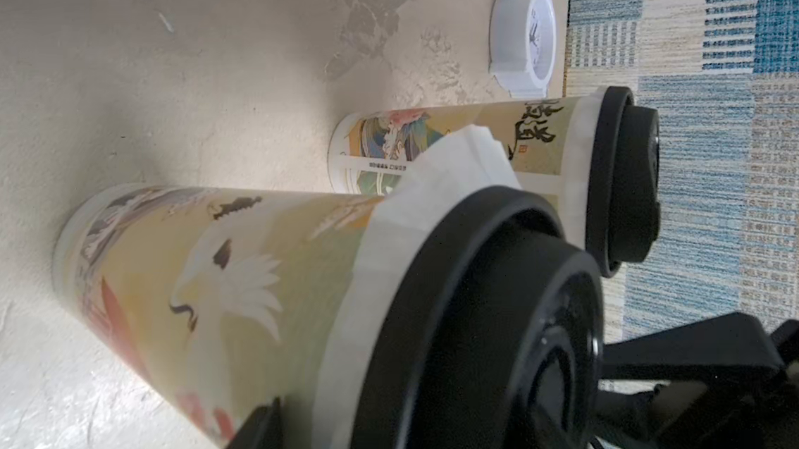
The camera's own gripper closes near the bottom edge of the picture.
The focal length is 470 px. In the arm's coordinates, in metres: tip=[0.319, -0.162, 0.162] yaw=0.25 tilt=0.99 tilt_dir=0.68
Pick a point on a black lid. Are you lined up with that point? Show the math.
Black lid: at (478, 374)
Spot straight below the gripper: (70, 272)
Offset right in the image ≈ -0.005 m (as if seen from straight overhead; perspective puts the point's pixel right of the landing spot)
Offset up in the image ≈ 0.019 m (as if seen from straight overhead; perspective puts the point's pixel below the landing spot)
Image right, in the arm's axes = (cos(yaw), sin(yaw)) = (cos(0.25), sin(0.25)) = (0.969, 0.247)
Image up, in the arm's axes = (-sin(yaw), cos(yaw)) = (-0.247, 0.969)
Move = offset right × image right + offset up × image up = -0.005 × (0.969, 0.247) + 0.019 × (-0.247, 0.969) = (-0.010, 0.017) m
Goal = tip + move = (0.319, -0.162) + (-0.010, 0.017) = (0.309, -0.145) m
Distance to move = √((-0.010)² + 0.017²) = 0.01972 m
Lined up (within 0.02 m)? 0.01972 < 0.02, so yes
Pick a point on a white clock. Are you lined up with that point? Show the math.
White clock: at (522, 35)
Spot straight below the gripper: (70, 272)
Offset right in the image ≈ 0.394 m
Offset up in the image ≈ 0.129 m
Image right, in the arm's axes = (cos(yaw), sin(yaw)) = (cos(0.25), sin(0.25)) = (0.969, 0.247)
Image up, in the arm's axes = (-sin(yaw), cos(yaw)) = (-0.247, 0.969)
Move = offset right × image right + offset up × image up = 0.394 × (0.969, 0.247) + 0.129 × (-0.247, 0.969) = (0.350, 0.222) m
Goal = tip + move = (0.319, -0.162) + (0.350, 0.222) = (0.669, 0.060) m
Distance to move = √(0.350² + 0.222²) = 0.414 m
Lined up (within 0.02 m)? 0.414 ≥ 0.02, so no
